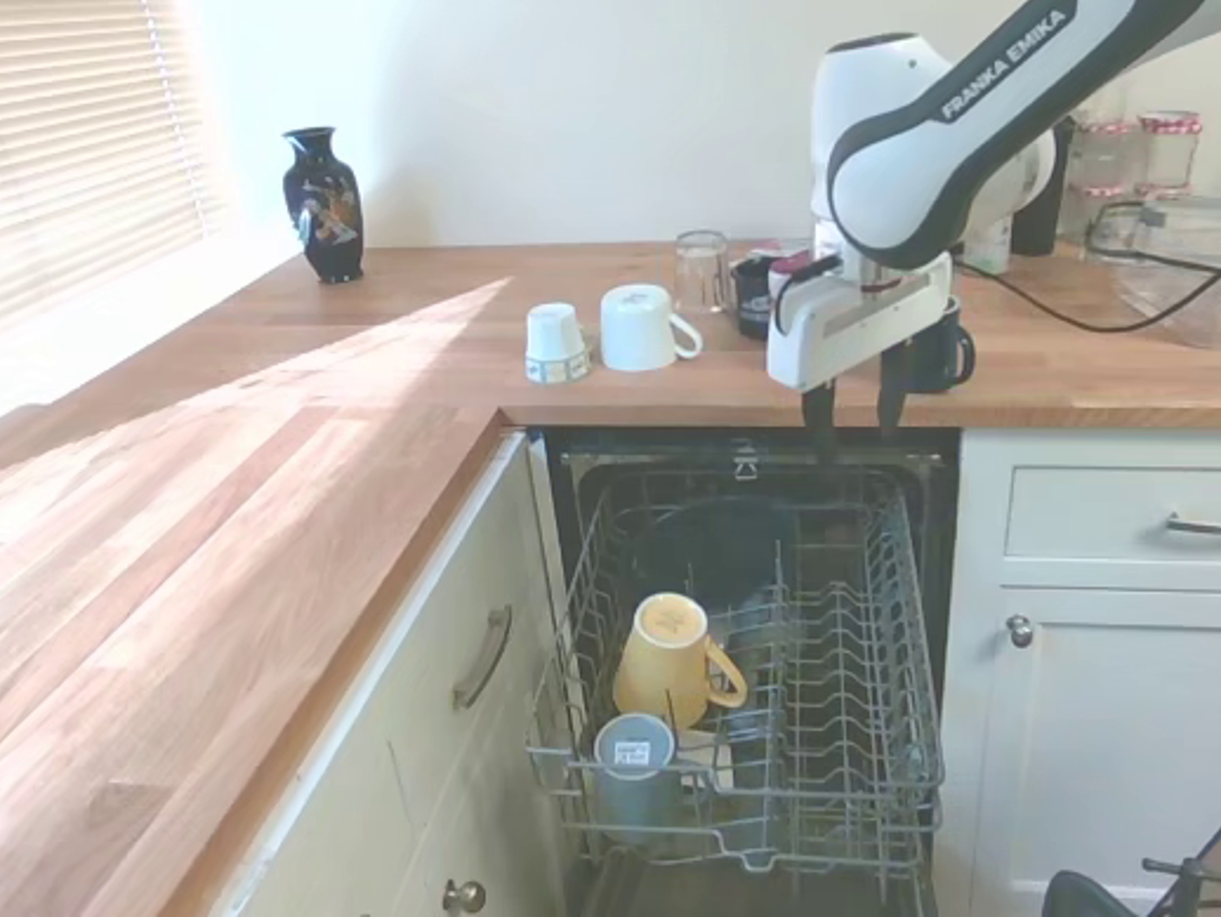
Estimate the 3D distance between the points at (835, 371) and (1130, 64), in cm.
33.5
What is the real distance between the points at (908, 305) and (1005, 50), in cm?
30.5
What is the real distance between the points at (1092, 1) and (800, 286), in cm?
29.1
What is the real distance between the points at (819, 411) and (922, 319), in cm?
12.9
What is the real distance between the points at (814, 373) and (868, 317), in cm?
7.1
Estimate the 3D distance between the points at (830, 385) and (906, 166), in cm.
24.6
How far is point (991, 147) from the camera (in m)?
0.537
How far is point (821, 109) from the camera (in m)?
0.696
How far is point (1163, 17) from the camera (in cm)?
47.2
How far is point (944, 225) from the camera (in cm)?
57.3
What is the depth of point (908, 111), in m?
0.568
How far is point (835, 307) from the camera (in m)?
0.731
